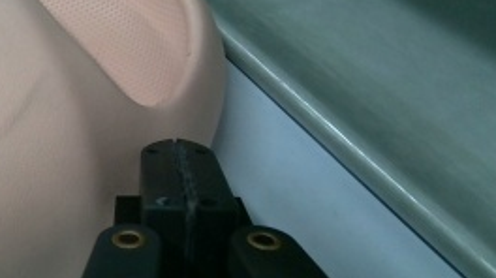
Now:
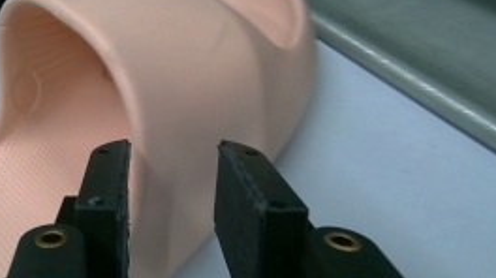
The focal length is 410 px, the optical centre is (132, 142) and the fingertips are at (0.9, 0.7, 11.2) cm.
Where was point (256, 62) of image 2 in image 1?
[81, 147]
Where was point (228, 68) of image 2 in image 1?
[20, 170]
